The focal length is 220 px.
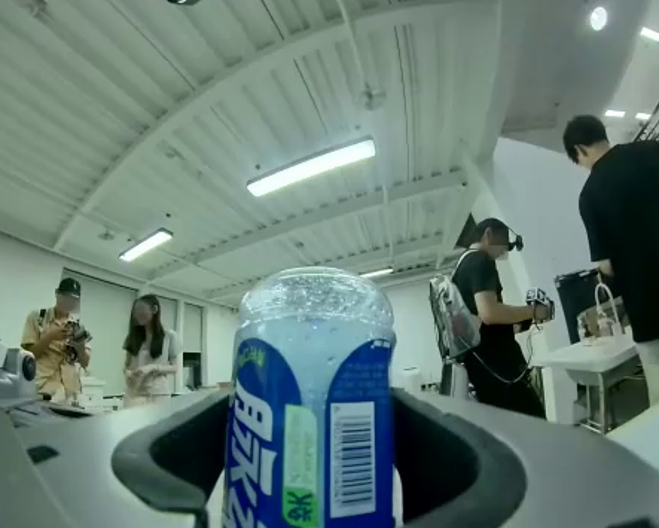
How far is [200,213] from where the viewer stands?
251.1 cm

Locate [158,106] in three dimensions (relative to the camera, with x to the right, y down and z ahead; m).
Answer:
(-1.260, -1.242, 1.250)

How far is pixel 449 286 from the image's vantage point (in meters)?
1.05

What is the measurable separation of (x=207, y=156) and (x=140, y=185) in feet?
2.85

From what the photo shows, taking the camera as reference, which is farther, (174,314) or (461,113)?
(174,314)

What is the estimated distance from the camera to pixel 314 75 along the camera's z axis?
138.5 centimetres

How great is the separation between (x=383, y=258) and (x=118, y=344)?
17.589 feet

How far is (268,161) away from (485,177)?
210.0cm

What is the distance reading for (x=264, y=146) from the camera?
74.35 inches

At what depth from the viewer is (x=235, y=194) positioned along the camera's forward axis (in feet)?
7.76

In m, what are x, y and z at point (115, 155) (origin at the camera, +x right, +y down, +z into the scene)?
(-1.926, -1.057, 1.445)

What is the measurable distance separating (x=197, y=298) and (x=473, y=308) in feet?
18.03

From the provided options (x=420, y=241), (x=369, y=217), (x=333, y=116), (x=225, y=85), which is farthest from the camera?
(x=420, y=241)

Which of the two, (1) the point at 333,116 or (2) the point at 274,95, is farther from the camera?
(1) the point at 333,116

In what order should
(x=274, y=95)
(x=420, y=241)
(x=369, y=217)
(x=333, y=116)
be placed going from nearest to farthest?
(x=274, y=95), (x=333, y=116), (x=369, y=217), (x=420, y=241)

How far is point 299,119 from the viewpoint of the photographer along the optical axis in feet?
5.62

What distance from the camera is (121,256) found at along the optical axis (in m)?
2.38

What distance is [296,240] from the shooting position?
3.56 metres

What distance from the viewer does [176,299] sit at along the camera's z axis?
437.0cm

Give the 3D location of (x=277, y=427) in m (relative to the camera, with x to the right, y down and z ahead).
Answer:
(-0.014, 0.048, 0.054)

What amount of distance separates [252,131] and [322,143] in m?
0.64

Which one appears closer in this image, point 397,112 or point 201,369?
point 397,112

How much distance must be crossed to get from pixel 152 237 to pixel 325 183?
2.12m
